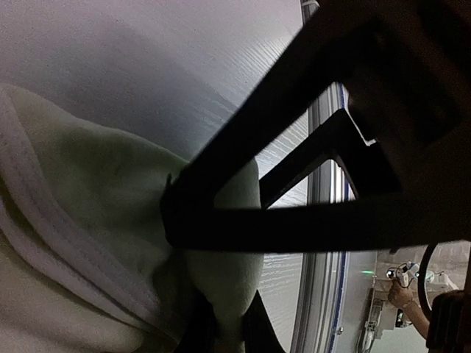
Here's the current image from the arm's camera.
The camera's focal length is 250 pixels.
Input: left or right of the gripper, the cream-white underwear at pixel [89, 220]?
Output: left
